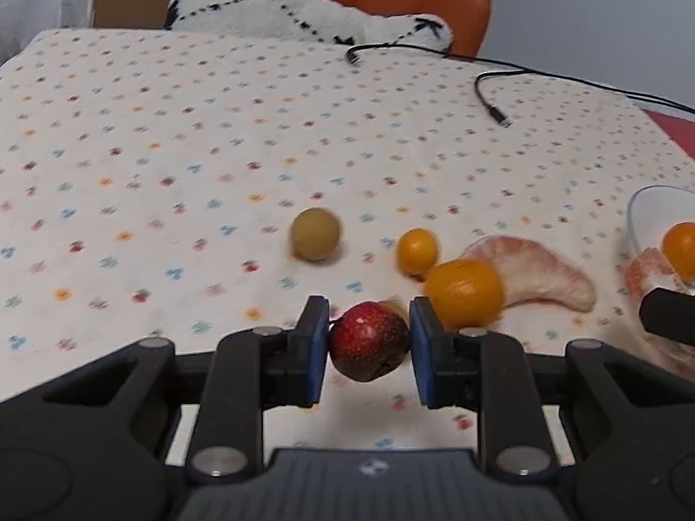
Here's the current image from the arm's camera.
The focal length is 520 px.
When pixel columns are numbered from the right, which object has the smaller column index, the tan-green round fruit seen at (316, 235) or the larger mandarin seen at (465, 293)?
A) the tan-green round fruit
B) the larger mandarin
B
Drawing a vertical line through the tan-green round fruit seen at (316, 235), how many of the larger mandarin seen at (465, 293) and the tan-green round fruit seen at (316, 235) lie strictly to its right in the picture: none or one?
A) none
B) one
B
